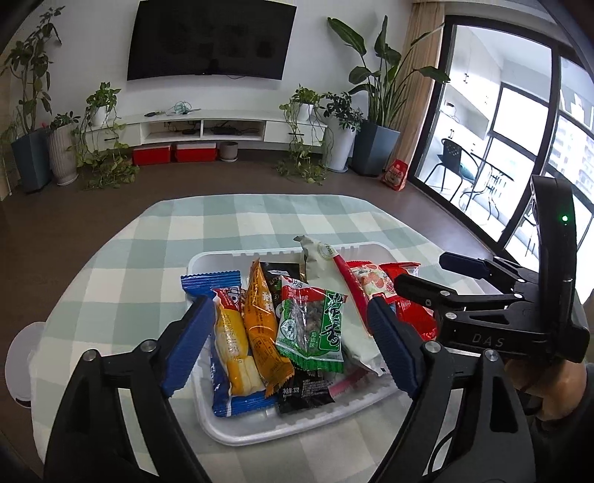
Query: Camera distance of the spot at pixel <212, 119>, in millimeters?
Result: Approximately 1523 mm.
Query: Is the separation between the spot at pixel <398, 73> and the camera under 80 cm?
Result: no
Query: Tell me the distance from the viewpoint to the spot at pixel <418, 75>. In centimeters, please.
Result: The spot at pixel <418, 75> sits about 172.2 cm away.
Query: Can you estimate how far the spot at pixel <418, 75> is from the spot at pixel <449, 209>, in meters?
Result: 1.523 m or so.
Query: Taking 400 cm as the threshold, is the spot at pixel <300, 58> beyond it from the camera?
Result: no
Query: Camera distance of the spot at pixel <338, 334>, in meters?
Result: 0.184 m from the camera.
